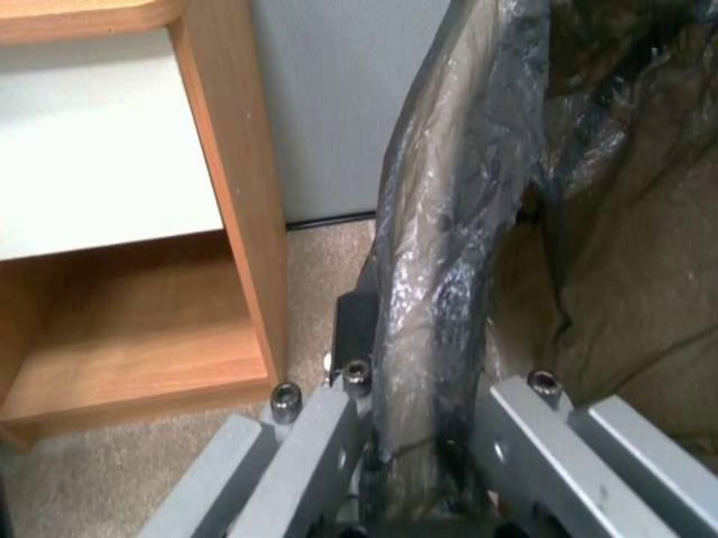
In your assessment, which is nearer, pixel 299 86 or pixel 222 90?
pixel 222 90

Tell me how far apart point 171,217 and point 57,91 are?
0.325 ft

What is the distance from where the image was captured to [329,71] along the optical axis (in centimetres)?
59.1

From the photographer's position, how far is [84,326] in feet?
1.878

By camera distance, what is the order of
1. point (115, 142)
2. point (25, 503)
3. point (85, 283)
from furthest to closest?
1. point (85, 283)
2. point (25, 503)
3. point (115, 142)

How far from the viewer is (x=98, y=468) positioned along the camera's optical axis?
1.697 feet

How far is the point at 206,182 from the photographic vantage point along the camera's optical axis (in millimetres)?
302

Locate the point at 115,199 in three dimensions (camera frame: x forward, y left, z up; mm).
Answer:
(294, 194, 44)

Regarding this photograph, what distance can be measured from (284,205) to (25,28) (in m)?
0.520

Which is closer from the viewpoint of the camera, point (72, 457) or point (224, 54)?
point (224, 54)

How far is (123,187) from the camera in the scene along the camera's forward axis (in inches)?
11.37

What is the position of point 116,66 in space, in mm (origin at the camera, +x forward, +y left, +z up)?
(238, 157, 101)

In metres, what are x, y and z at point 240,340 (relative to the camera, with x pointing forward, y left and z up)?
(0.556, 0.177, -0.078)

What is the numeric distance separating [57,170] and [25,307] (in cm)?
41.5

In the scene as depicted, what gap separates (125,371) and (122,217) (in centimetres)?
30.1

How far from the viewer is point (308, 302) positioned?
26.02 inches

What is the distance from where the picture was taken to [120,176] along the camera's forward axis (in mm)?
282

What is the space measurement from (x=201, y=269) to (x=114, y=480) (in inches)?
10.51

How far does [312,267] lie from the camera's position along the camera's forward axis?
70.8 centimetres

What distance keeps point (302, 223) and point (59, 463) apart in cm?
48.5

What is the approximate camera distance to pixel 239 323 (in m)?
0.575

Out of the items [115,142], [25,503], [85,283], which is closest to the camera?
[115,142]

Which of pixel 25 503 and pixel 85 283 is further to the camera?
pixel 85 283
